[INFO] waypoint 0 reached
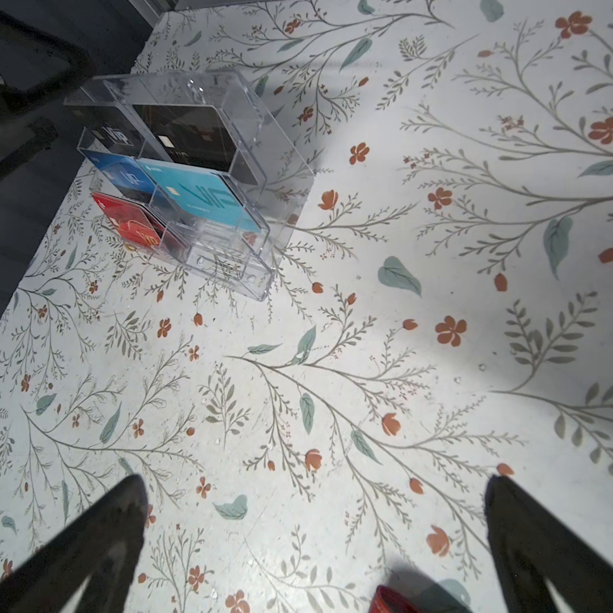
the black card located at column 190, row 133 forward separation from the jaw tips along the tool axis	18.4 cm
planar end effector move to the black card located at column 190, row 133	left: 7.9 cm, then up: 7.7 cm
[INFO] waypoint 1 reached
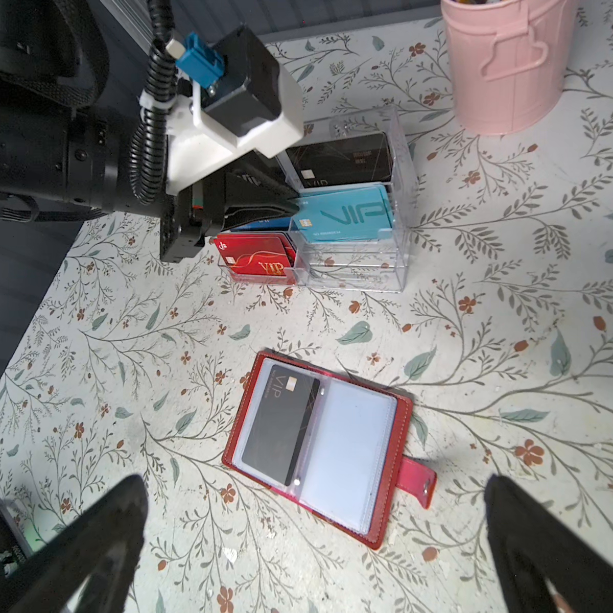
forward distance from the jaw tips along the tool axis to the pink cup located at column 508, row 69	23.8 cm
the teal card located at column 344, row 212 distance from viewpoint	29.1 cm
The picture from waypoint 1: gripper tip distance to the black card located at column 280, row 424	22.2 cm
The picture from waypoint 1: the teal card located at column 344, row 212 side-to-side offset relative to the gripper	right: 2.6 cm
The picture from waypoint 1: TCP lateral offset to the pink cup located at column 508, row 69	right: 14.6 cm
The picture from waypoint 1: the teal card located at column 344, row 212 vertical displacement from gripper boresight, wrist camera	up: 1.8 cm
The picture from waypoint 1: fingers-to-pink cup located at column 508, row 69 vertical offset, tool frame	up: 11.5 cm
